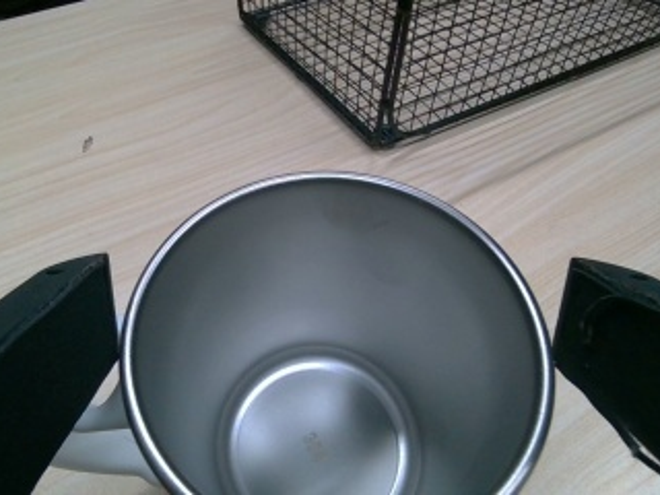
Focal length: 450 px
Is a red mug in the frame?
No.
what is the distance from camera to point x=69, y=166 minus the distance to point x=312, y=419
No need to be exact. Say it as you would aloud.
Fifteen centimetres.
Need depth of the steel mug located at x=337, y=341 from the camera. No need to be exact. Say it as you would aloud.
Twelve centimetres.
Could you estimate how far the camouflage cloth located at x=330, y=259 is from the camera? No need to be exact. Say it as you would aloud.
No camouflage cloth in view.
